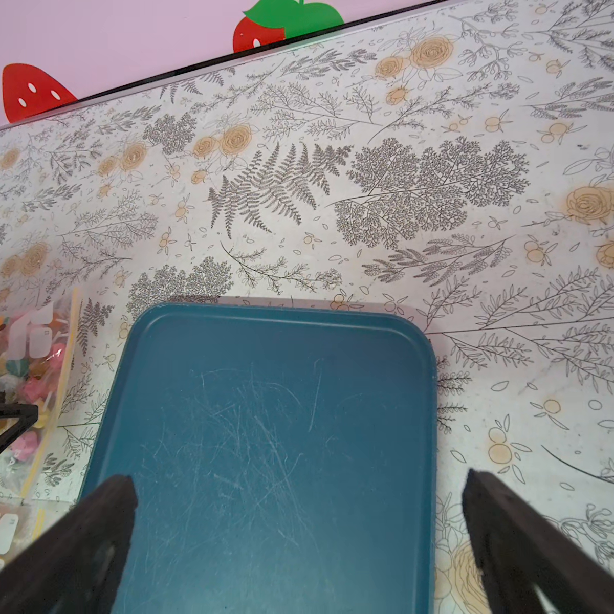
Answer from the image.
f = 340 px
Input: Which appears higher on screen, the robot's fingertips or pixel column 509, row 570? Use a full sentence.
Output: In the camera image, the robot's fingertips appear higher than pixel column 509, row 570.
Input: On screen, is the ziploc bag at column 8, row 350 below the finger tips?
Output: No.
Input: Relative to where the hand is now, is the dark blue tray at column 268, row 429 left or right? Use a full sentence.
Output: Relative to the end effector, the dark blue tray at column 268, row 429 falls on the left.
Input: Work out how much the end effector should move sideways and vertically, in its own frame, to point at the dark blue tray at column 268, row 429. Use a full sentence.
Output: To center the dark blue tray at column 268, row 429 on the tool axis, the gripper moves 0.024 metres to the left and 0.108 metres down.
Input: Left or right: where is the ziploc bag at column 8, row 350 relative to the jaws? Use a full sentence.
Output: The ziploc bag at column 8, row 350 is positioned to the gripper's left.
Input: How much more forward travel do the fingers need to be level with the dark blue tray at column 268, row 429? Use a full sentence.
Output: In the pointing direction, the distance still to close between the jaws and the dark blue tray at column 268, row 429 is 0.128 metres.
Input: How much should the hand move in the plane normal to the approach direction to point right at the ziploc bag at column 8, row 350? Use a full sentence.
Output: In the gripper's frame, pointing the fingers straight at the ziploc bag at column 8, row 350 calls for a shift of 0.274 metres to the left and 0.095 metres down.
